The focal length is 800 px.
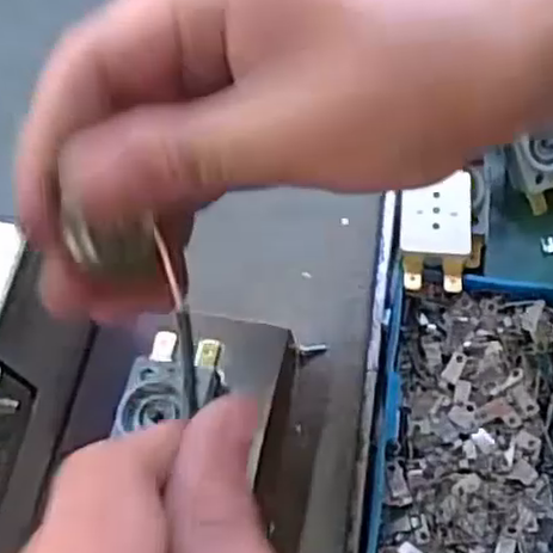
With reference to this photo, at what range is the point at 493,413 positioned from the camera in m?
0.300

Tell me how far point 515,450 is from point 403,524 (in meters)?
0.051

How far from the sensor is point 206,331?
0.912 ft

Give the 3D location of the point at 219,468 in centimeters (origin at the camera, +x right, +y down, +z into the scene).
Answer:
(-1.1, 3.8, 16.2)

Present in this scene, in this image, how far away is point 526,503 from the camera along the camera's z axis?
0.284 metres

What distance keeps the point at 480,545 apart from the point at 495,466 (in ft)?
0.096

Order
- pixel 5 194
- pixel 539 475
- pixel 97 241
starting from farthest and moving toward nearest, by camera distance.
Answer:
pixel 5 194, pixel 539 475, pixel 97 241

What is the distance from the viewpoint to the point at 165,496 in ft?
0.520

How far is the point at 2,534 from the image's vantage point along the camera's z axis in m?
0.240

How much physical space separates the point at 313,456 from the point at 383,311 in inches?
2.47

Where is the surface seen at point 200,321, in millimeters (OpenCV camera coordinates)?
(-26, 15, 278)

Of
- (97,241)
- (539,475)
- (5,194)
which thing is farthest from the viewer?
(5,194)

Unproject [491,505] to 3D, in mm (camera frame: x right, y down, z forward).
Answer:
(78, 83, 286)

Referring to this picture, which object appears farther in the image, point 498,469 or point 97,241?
point 498,469

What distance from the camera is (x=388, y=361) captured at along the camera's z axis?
11.87 inches

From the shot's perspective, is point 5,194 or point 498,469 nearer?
point 498,469

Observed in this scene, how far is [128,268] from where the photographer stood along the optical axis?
0.195 m

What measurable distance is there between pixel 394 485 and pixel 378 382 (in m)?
0.037

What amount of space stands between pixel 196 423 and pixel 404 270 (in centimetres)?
15.8

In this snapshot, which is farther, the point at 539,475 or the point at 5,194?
the point at 5,194

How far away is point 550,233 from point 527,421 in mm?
88

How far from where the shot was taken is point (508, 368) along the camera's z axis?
30.5 cm

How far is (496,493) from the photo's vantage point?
288 millimetres
